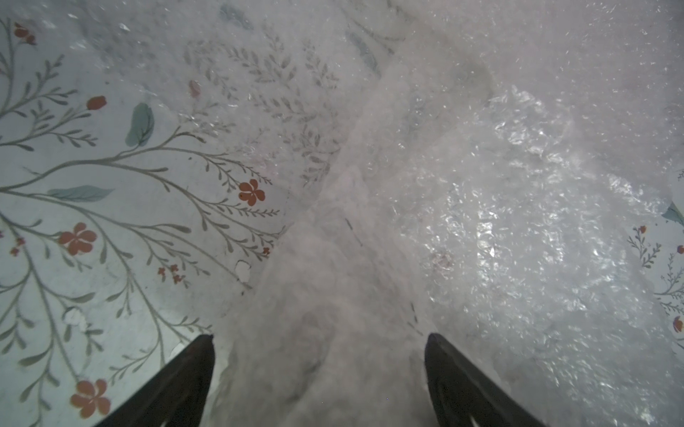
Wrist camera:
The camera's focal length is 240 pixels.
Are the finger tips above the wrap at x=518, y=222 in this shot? no
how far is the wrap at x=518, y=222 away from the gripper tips roughly 146mm
